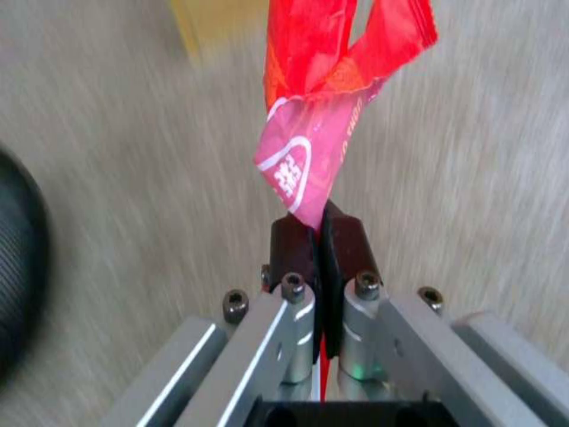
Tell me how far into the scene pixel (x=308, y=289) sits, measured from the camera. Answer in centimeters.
9.4
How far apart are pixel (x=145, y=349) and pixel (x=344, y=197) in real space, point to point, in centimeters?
22.6
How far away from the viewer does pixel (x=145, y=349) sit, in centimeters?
26.0
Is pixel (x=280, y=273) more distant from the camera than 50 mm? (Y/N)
Y
